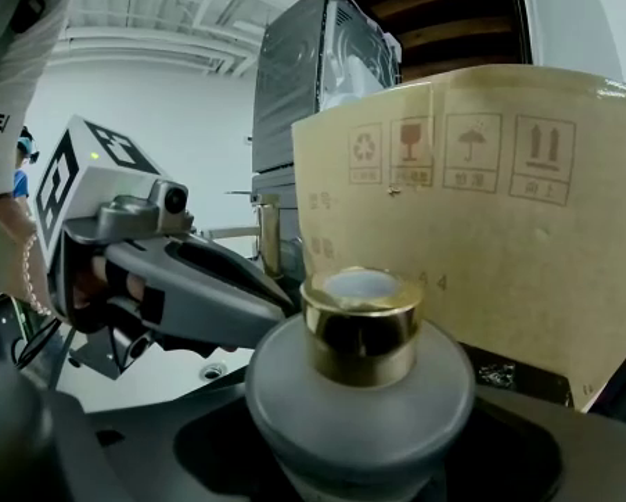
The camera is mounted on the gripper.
The distance from pixel x=348, y=158 to the cardboard box at x=542, y=236 is 0.23 m.
The distance from the camera to pixel x=395, y=233 is 0.23 m.
From pixel x=395, y=233 to pixel x=412, y=189 it is 0.05 m.
